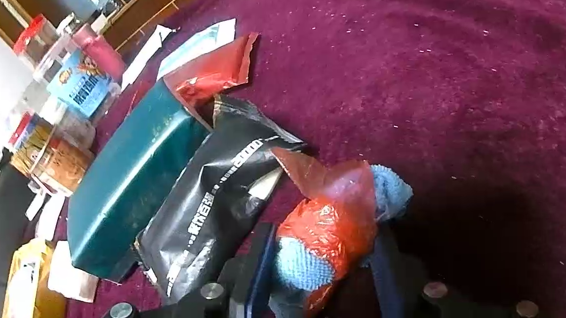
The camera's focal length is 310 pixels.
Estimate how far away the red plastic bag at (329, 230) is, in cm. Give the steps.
Actual span ~ 3.6 cm
Edge pixels: (277, 234), (376, 228)
Span in the image = sqrt((376 - 277)**2 + (234 - 228)**2) = 99 px
Distance = focal length * actual span / span in the image = 310 * 3.6 / 99 = 11.3 cm
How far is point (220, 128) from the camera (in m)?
0.164
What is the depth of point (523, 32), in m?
0.150
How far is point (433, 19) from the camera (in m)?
0.195
